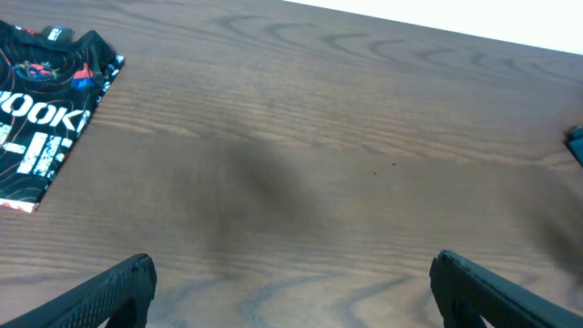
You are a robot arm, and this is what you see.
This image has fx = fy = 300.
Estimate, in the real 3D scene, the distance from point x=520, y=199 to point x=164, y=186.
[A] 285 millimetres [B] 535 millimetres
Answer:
B
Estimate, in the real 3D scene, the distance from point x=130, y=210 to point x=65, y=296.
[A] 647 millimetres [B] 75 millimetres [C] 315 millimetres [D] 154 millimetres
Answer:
C
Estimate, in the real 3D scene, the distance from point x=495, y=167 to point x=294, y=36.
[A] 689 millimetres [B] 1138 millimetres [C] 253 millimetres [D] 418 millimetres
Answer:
D
